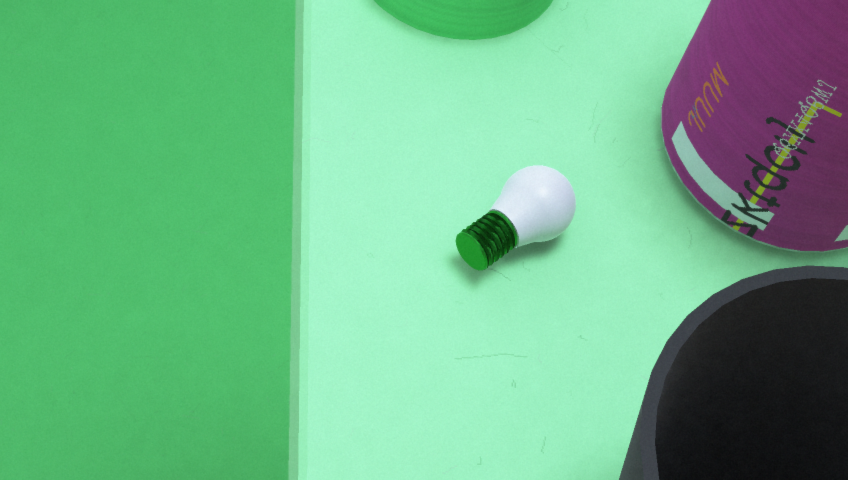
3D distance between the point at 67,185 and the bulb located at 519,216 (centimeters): 102.2
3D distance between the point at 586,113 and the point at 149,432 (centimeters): 88.8
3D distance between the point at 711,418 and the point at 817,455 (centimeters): 2.9
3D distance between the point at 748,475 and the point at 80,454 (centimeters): 94.7
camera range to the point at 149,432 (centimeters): 129.4
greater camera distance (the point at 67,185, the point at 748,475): point at 67,185
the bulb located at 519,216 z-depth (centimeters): 42.6
